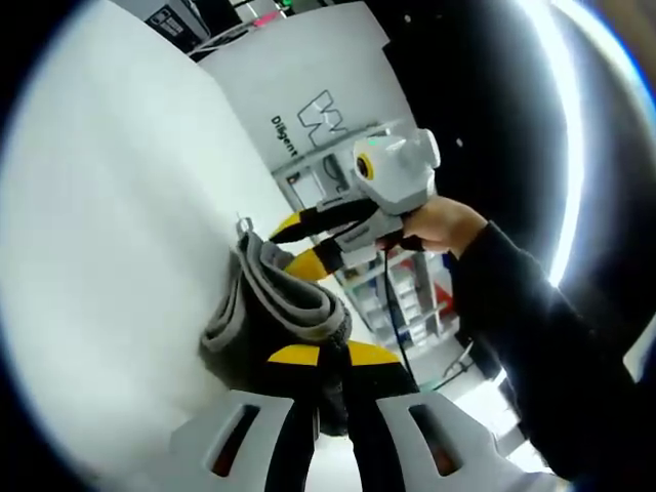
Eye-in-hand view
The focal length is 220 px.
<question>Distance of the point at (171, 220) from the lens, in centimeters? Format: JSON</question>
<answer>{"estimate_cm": 13.6}</answer>
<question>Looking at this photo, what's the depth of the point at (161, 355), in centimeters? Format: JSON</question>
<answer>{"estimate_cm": 7.4}</answer>
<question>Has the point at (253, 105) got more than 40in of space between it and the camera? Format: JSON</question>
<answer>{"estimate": true}</answer>
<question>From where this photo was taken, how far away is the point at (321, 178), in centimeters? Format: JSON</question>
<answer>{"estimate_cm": 257.0}</answer>
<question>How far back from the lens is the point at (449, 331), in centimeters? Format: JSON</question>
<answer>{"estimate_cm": 454.4}</answer>
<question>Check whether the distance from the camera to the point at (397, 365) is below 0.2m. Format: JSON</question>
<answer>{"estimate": true}</answer>
